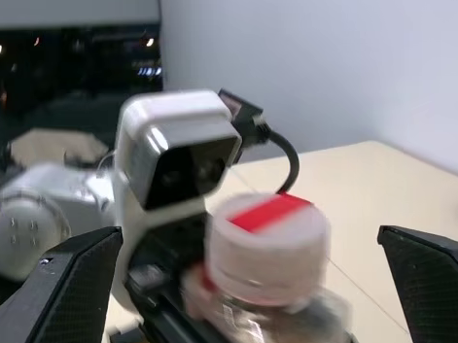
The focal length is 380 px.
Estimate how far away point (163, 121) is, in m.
0.14
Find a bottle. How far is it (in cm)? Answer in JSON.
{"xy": [257, 289], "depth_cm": 10.6}
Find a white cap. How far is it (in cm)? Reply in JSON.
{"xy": [271, 264], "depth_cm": 10.3}
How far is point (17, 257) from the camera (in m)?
0.23
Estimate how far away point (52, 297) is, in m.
0.07
